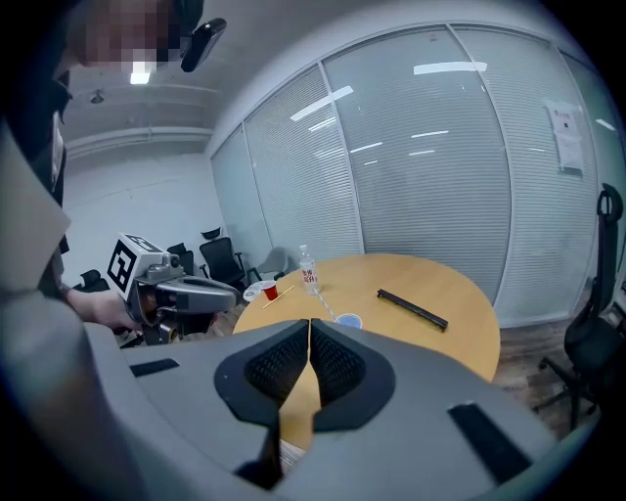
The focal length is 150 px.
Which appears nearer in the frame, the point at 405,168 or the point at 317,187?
the point at 405,168

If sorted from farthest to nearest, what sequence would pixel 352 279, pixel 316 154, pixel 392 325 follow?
1. pixel 316 154
2. pixel 352 279
3. pixel 392 325

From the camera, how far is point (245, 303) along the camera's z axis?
2014 mm

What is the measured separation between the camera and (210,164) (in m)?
2.049

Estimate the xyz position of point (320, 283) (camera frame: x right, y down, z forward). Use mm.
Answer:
(39, 172, 740)

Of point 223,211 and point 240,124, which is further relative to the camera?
point 223,211

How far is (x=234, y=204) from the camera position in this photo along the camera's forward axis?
196.3cm

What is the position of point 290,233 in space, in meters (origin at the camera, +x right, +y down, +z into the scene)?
(-0.227, -0.170, 1.521)

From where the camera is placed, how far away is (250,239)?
6.495ft

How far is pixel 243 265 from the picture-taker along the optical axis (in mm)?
2386

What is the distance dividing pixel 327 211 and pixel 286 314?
35.56 inches

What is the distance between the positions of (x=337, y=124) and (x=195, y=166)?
242.3 cm

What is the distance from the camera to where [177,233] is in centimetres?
182.0

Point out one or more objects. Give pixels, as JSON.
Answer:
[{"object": "cup", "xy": [348, 321]}]

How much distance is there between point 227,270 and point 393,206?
2.406 metres

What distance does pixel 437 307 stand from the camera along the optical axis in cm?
38.2

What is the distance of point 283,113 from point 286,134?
0.728 feet

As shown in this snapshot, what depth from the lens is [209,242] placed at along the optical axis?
83.77 inches
